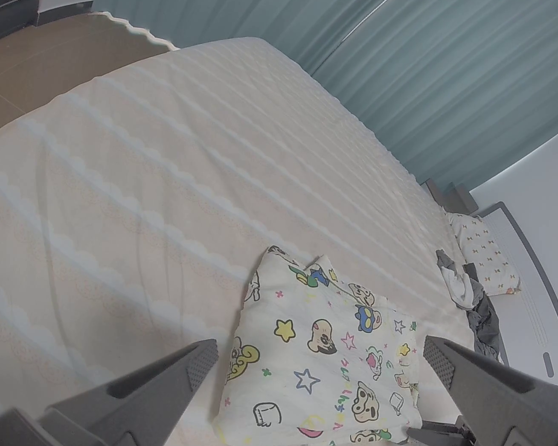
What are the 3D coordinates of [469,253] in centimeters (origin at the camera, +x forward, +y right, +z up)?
(105.6, 117.6, -18.7)

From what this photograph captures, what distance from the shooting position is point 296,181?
1.407 ft

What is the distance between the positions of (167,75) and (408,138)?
1.558 meters

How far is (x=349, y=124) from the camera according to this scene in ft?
3.020

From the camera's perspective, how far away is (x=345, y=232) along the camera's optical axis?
1.428 ft

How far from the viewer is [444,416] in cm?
29.0

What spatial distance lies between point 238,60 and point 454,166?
70.99 inches

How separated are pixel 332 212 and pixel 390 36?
50.01 inches

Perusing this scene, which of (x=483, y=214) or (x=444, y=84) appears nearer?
(x=444, y=84)

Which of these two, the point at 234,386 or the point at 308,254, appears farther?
the point at 308,254

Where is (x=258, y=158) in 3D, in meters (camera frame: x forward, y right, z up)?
(0.398, -0.039, 0.117)

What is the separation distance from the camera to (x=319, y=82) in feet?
4.043

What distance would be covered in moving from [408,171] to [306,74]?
1.147 metres

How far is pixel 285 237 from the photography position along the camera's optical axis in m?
0.333

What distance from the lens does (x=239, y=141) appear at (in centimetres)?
39.4

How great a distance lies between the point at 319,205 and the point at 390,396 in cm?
34.4

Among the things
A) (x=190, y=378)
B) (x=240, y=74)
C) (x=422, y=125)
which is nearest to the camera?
(x=190, y=378)

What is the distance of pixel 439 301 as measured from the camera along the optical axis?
1.779ft

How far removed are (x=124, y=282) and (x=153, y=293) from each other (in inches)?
1.13

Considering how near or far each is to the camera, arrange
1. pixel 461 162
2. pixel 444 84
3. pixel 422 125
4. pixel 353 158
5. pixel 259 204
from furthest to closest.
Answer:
pixel 461 162 > pixel 422 125 > pixel 444 84 > pixel 353 158 > pixel 259 204

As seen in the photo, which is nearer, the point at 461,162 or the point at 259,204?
the point at 259,204

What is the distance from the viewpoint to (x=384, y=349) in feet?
0.908

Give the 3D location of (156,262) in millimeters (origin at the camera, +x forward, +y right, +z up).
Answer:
(211, -124, -38)
